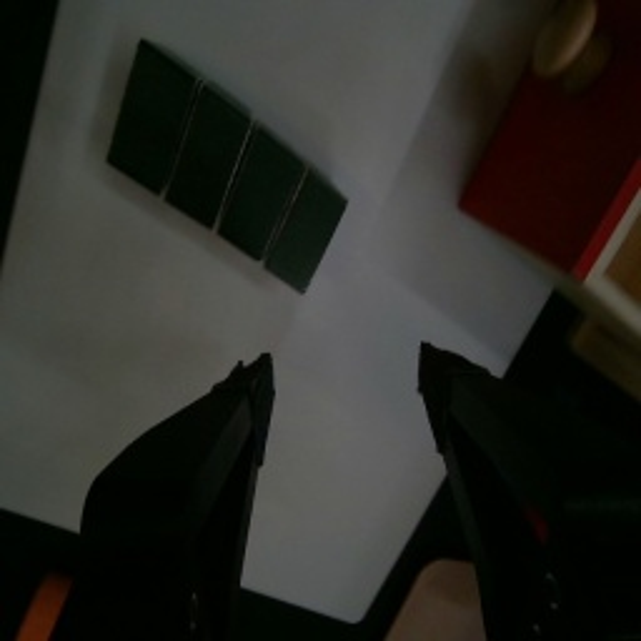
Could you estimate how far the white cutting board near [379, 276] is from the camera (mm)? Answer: 229 mm
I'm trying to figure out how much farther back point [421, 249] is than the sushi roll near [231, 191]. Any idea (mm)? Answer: 44 mm
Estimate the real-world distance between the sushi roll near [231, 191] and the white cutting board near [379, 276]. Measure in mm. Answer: 92 mm
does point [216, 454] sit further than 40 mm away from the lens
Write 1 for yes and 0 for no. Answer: 1
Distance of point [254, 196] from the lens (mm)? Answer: 186 mm
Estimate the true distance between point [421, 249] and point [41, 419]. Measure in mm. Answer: 233 mm
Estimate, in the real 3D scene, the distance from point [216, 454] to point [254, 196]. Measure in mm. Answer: 119 mm
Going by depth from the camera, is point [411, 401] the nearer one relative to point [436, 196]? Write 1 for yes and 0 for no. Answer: 0
